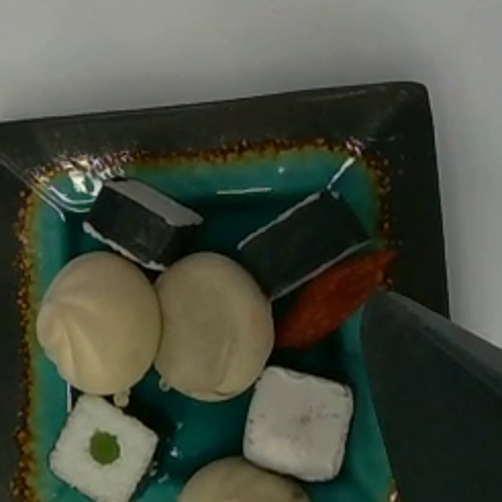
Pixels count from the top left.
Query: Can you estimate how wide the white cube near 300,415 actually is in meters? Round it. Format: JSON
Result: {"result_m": 0.04}
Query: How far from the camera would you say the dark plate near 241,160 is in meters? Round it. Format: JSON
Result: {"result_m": 0.35}
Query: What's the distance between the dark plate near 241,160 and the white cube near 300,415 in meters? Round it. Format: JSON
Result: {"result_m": 0.11}
